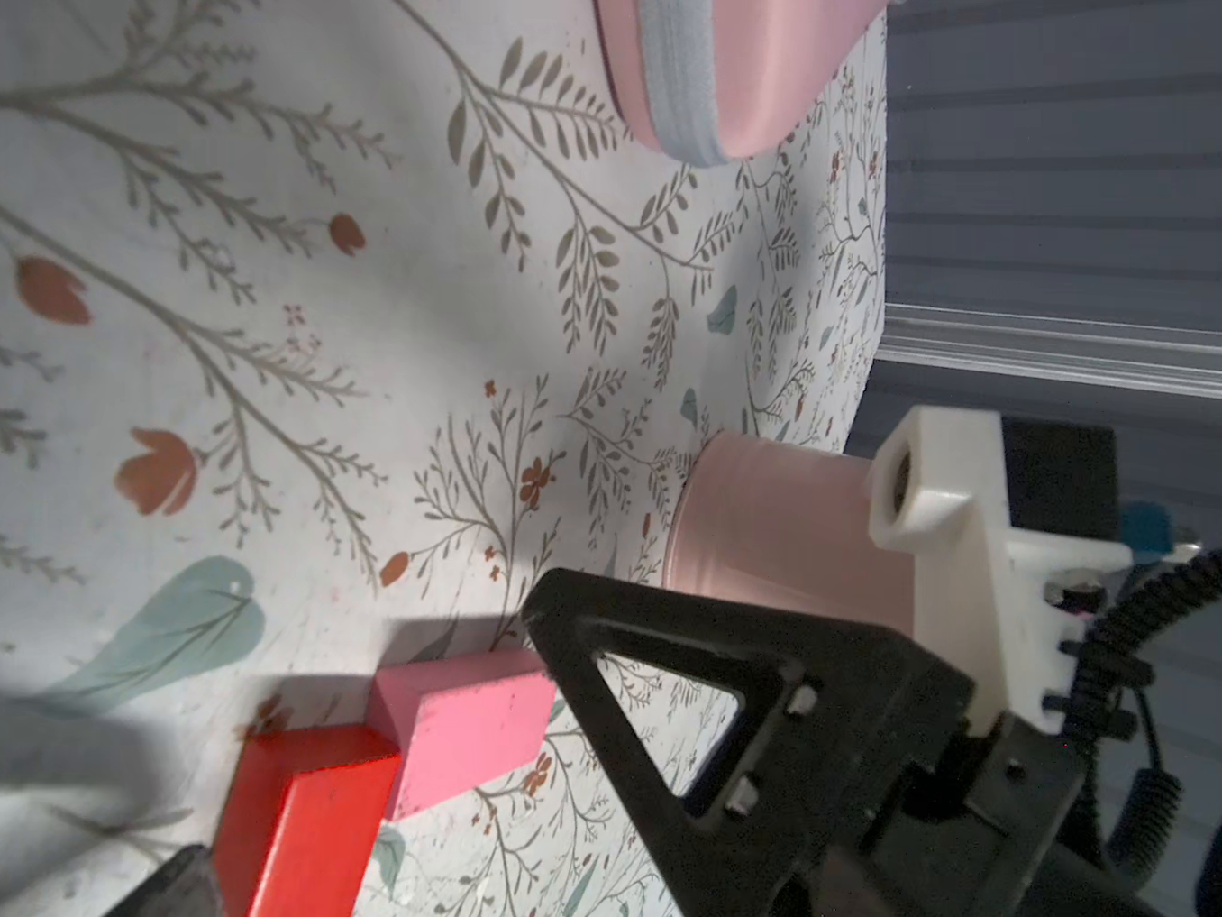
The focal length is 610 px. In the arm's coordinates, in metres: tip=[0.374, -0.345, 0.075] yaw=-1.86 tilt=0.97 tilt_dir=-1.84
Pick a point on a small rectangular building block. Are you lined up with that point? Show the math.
Small rectangular building block: pixel (310, 789)
Spot straight below the gripper: (359, 770)
Offset right in the picture ≈ -0.011 m
Offset up in the picture ≈ 0.004 m
Picture right, in the arm's axes = (cos(yaw), sin(yaw)) = (cos(-1.86), sin(-1.86)) = (-0.285, -0.958)
Picture up, in the arm's axes = (-sin(yaw), cos(yaw)) = (0.958, -0.285)
Move = offset right × picture right + offset up × picture up = -0.011 × (-0.285, -0.958) + 0.004 × (0.958, -0.285) = (0.007, 0.009) m
Target = tip + move = (0.374, -0.345) + (0.007, 0.009) = (0.381, -0.336) m
Length of the move = √(0.007² + 0.009²) = 0.011 m
Lined up (within 0.02 m)? 0.011 < 0.02, so yes
